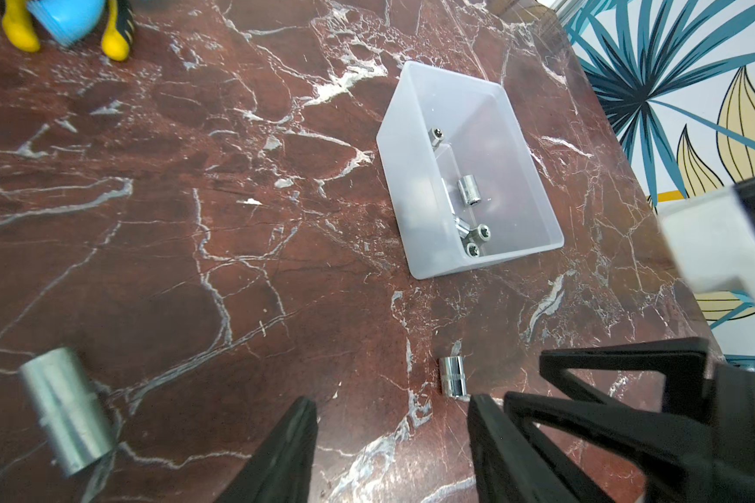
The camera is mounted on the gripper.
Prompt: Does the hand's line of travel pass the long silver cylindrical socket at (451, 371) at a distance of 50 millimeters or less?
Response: No

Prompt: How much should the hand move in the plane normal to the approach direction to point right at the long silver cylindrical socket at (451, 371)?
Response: 44 millimeters to the right, then 86 millimeters down

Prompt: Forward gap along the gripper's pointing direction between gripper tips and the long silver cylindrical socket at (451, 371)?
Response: 86 millimeters

